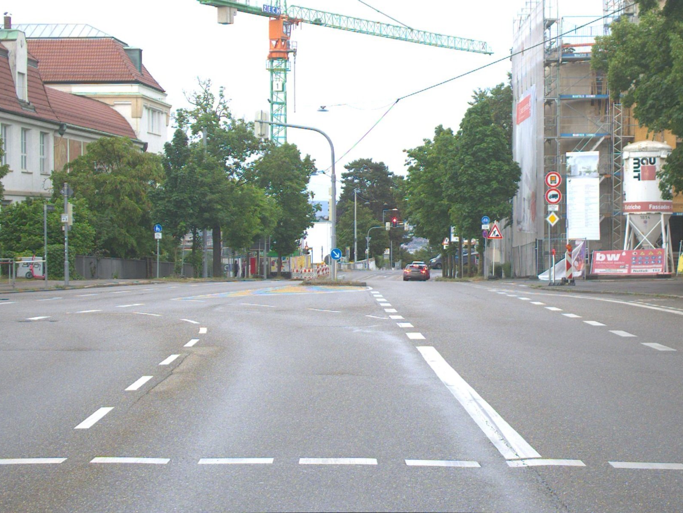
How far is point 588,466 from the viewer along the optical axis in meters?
9.85

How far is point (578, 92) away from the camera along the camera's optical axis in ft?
254

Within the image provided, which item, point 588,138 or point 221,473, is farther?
point 588,138

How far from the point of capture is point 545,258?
7941 centimetres

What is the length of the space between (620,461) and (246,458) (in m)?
2.62

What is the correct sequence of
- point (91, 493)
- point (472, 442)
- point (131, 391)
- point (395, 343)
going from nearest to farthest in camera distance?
point (91, 493)
point (472, 442)
point (131, 391)
point (395, 343)

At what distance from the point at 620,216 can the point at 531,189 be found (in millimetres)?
4861

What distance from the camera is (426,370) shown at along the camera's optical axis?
56.1 feet

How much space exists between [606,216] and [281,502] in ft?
212

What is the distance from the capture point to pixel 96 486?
8898mm

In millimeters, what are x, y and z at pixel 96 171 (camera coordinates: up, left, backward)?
(4628, 13367, -79963)

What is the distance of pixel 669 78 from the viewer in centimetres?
4650

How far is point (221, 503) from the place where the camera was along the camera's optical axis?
8328 mm

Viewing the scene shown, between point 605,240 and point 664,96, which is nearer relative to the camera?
point 664,96

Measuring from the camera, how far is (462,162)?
77.4 m

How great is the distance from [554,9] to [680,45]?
30.0 meters

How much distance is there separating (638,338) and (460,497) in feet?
48.1

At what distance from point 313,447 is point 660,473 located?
2532 millimetres

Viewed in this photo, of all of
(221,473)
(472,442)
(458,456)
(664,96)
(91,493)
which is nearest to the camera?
(91,493)

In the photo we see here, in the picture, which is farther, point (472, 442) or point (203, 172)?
point (203, 172)

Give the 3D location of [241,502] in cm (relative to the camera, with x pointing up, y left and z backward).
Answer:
(-138, 56, -824)

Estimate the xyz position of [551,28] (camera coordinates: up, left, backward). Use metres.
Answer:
(11.95, -11.10, -77.06)

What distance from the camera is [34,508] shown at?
8.06 metres
